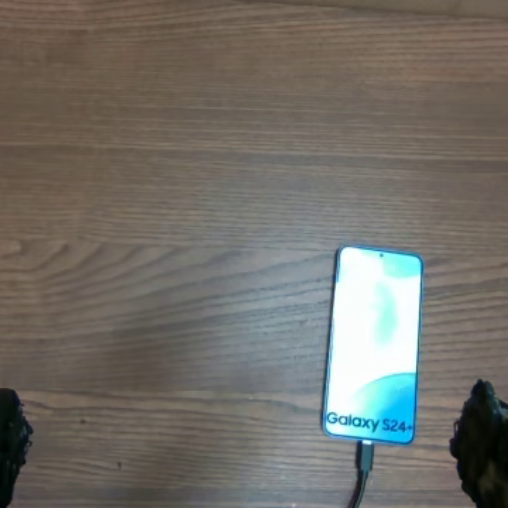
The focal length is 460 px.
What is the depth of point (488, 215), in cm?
42.4
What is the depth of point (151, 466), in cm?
35.9
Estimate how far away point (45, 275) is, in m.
0.386
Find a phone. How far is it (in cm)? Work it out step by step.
Location: (378, 288)
Edges: (367, 438), (383, 250)
Apparent span = sqrt((383 - 367)**2 + (438 - 250)**2) = 189 px
Physical span ~ 15.6 cm
Depth = focal length * physical span / apparent span = 460 * 15.6 / 189 = 38.0 cm
